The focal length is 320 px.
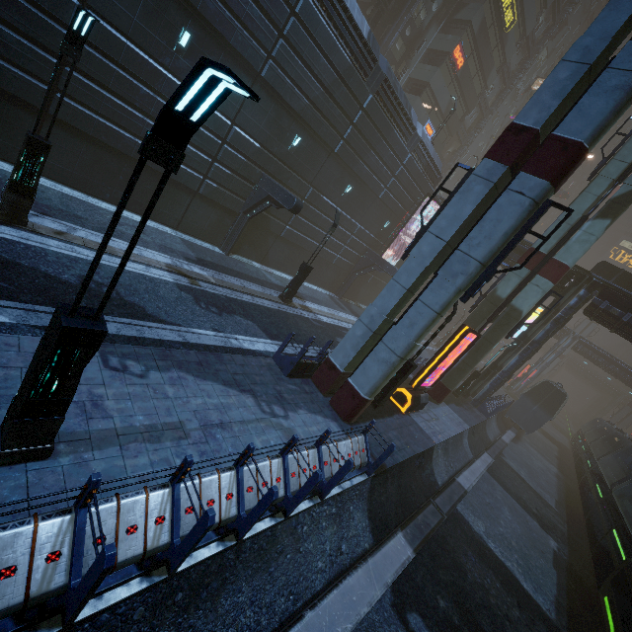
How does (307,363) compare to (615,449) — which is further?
(615,449)

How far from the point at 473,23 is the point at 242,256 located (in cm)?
3293

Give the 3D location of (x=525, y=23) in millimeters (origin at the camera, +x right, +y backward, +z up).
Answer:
(22599, -34031, 31532)

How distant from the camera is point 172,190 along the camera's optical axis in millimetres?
15320

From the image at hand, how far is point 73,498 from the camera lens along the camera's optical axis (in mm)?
3664

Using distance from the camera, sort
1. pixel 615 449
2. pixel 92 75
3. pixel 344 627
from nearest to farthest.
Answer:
pixel 344 627
pixel 92 75
pixel 615 449

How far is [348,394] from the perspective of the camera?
10680mm

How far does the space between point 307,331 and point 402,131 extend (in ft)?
52.3

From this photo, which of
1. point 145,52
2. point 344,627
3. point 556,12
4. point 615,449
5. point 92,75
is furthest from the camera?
point 556,12

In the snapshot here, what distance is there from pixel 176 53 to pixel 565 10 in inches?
2018

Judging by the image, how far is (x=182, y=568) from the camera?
180 inches

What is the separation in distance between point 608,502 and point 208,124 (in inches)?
1113

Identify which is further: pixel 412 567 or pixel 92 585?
pixel 412 567

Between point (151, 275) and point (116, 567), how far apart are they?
360 inches

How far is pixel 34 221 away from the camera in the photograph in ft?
31.3

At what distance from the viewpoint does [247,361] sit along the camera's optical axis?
10.2m

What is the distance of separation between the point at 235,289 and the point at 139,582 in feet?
38.4

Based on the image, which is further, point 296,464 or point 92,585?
point 296,464

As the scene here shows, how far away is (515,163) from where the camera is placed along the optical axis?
352 inches

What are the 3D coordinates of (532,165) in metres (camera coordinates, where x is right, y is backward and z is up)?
(5.81, -8.48, 4.04)

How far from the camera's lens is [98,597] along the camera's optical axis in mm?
3822

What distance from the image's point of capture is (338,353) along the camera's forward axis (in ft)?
36.9

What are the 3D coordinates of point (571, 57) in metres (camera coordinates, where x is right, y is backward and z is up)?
(6.77, -8.38, 6.84)
